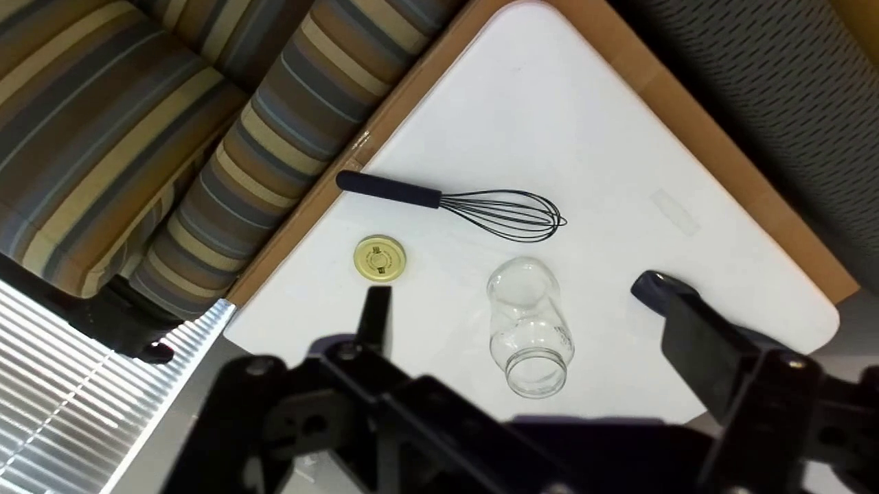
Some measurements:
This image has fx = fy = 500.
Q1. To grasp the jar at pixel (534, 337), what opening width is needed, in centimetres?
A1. Around 8.3 cm, I'd say.

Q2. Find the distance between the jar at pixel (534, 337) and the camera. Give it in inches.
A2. The camera is 19.9 in from the jar at pixel (534, 337).

